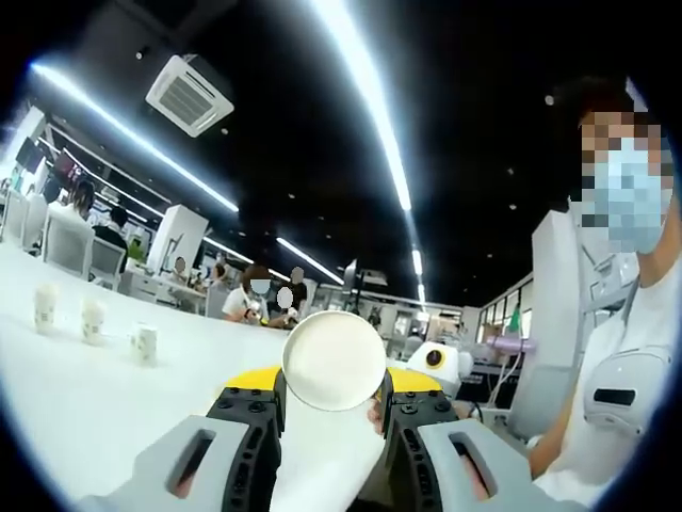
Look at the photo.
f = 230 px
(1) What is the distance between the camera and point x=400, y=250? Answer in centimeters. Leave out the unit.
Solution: 421.3
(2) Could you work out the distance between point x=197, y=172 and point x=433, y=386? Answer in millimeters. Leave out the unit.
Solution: 4354
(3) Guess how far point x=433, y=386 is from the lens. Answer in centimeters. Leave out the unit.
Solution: 8.3
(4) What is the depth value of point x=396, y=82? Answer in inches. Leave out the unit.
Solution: 52.3
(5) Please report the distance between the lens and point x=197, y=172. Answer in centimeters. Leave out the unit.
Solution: 316.9
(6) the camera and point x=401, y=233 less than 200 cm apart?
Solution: No
